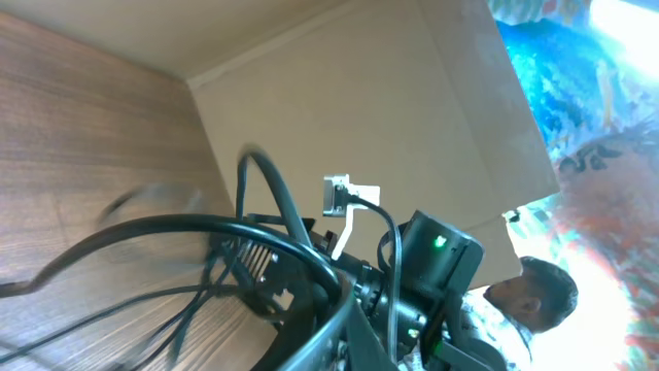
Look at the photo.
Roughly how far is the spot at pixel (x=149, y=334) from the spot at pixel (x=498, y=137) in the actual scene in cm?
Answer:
roughly 82.1 centimeters
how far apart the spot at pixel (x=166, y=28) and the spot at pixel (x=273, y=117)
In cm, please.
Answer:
roughly 31.7 centimeters
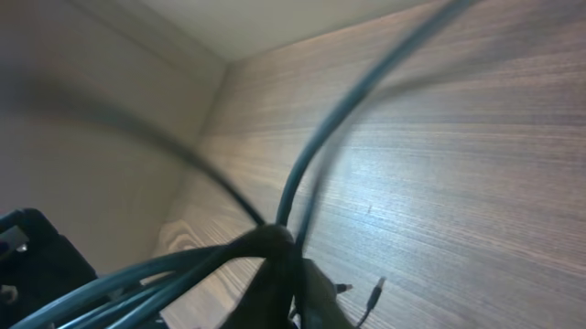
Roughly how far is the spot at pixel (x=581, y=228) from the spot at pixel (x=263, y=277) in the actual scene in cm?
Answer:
roughly 35.9 centimeters
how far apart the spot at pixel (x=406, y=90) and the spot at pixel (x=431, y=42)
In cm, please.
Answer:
roughly 8.8 centimeters
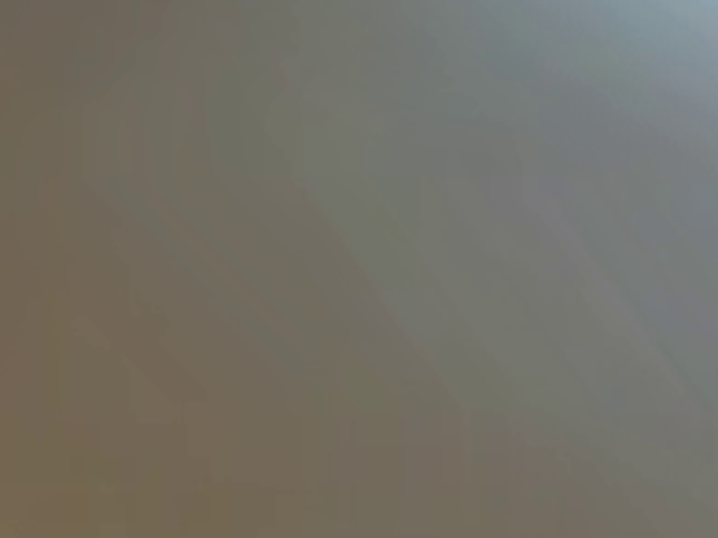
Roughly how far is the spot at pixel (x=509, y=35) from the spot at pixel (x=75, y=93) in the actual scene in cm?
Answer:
roughly 17.0 centimeters
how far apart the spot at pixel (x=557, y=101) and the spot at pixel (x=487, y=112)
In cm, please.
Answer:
roughly 2.3 centimeters
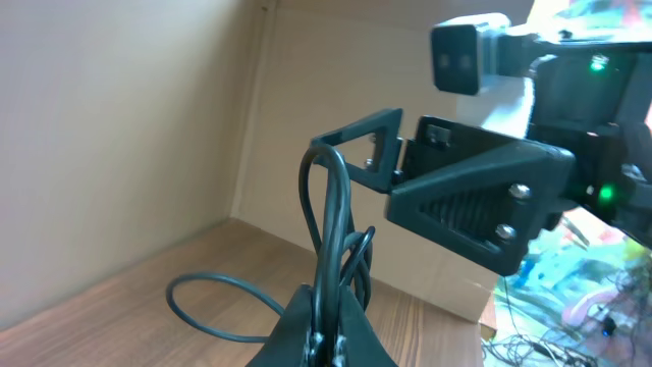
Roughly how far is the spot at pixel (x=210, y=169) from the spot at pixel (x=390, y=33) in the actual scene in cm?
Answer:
roughly 59.0 centimeters
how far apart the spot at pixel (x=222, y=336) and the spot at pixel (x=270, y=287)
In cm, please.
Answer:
roughly 19.0 centimeters
